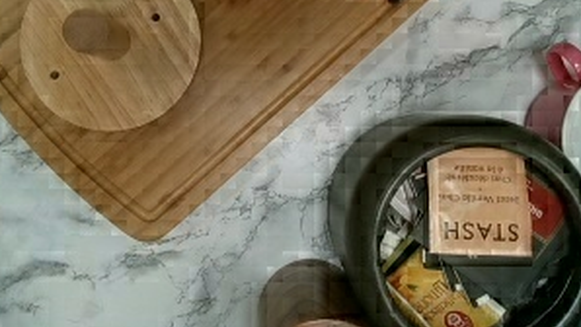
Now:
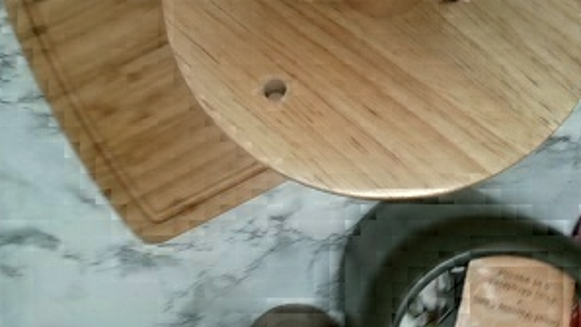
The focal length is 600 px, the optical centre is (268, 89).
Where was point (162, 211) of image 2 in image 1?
[154, 209]
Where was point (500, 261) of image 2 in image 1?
[454, 157]
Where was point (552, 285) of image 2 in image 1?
[505, 167]
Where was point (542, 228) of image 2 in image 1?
[480, 117]
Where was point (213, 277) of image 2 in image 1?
[216, 258]
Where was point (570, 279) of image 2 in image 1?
[520, 158]
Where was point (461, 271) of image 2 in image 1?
[422, 176]
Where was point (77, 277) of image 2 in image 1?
[91, 294]
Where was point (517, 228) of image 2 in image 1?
[458, 122]
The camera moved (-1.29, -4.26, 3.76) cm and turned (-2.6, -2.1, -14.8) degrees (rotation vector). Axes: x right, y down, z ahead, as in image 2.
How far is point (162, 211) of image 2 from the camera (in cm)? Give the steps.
In image 1: (154, 209)
Lens distortion: small
Without the rotation = (154, 209) rotated by (2.6, 2.1, 14.8) degrees = (154, 151)
Parallax in y = 151 - 211 = -60 px
Pixels from centre = 151 - 89 = 62 px
Depth = (focal length * move down - pixels from centre * move ahead) / parallax = (600 * (-4.26) - 62 * 3.76) / (-60) = (-2556 - 233.12) / (-60) = -2789.12 / (-60) = 46.5 cm
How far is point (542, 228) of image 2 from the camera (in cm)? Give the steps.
In image 1: (480, 117)
Lens distortion: small
Without the rotation = (480, 117) rotated by (2.6, 2.1, 14.8) degrees = (493, 147)
Parallax in y = 147 - 228 = -81 px
Pixels from centre = 147 - 89 = 58 px
Depth = (focal length * move down - pixels from centre * move ahead) / parallax = (600 * (-4.26) - 58 * 3.76) / (-81) = (-2556 - 218.08) / (-81) = -2774.08 / (-81) = 34.2 cm
